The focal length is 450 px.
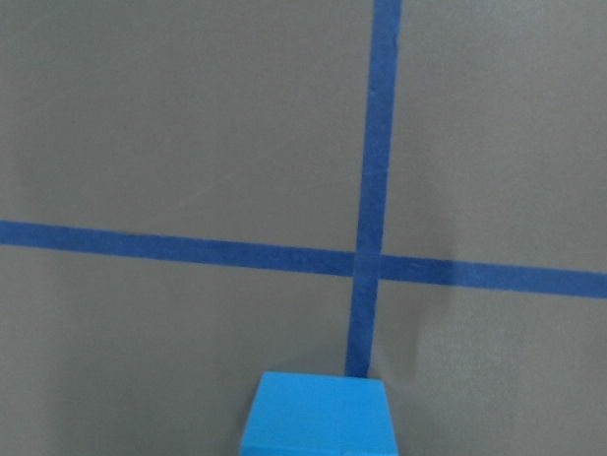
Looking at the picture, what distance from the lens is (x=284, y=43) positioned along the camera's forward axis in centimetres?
16.9

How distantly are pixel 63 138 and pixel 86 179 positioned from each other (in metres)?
0.02

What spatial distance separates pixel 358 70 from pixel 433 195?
0.180 feet

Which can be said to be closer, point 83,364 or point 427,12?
point 427,12

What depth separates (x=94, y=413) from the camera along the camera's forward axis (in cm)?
19.7

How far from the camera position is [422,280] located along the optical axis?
18.0cm

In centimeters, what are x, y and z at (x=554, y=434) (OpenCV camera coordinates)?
(10.3, 8.5, 18.6)

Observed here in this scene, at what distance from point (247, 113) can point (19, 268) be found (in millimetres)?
116

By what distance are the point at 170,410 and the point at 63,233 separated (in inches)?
3.42

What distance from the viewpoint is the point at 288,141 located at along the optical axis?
0.17 meters

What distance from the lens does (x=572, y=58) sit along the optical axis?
0.539 feet

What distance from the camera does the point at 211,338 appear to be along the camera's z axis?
188mm

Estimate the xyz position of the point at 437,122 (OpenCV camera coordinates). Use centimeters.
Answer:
(5.0, -3.9, 17.0)

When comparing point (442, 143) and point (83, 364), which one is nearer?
point (442, 143)

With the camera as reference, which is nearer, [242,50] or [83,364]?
[242,50]

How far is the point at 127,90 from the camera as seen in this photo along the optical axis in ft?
0.57

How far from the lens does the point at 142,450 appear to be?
0.651ft

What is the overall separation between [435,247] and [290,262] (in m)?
0.06

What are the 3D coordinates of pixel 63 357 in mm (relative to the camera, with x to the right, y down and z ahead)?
(-103, 55, 194)

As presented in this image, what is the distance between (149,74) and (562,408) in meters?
0.21

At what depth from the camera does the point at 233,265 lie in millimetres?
183
